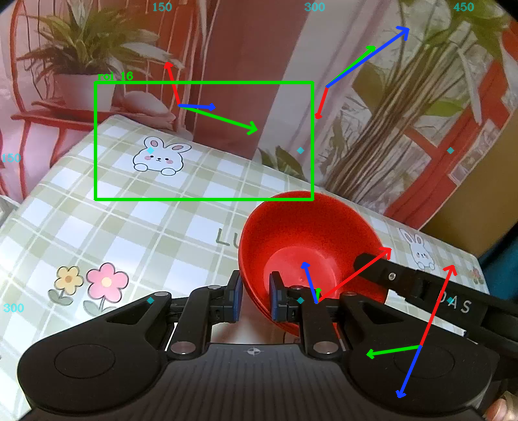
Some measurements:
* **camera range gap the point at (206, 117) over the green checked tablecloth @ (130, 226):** 11.2 centimetres.
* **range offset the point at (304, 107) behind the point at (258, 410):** 26.8 centimetres.
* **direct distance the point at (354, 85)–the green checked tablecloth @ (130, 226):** 32.1 centimetres.
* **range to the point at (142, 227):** 23.7 centimetres.
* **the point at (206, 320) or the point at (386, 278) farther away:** The point at (386, 278).
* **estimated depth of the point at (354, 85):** 26.1 centimetres.
